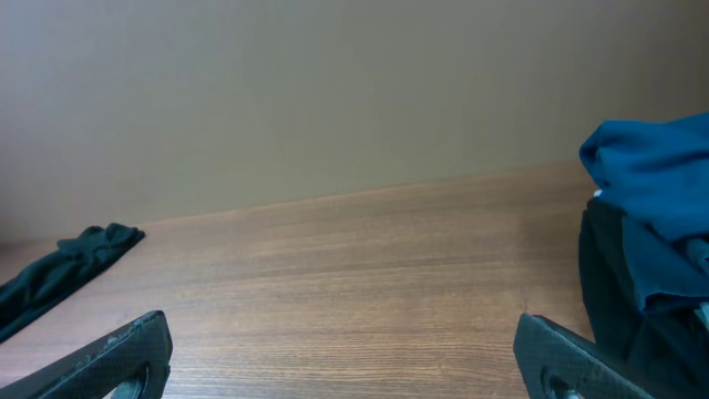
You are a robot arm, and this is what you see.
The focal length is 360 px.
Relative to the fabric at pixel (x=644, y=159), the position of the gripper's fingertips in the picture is lower.
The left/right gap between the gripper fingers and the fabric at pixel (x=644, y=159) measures 234 mm right.
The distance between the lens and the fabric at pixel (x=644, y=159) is 285 mm.
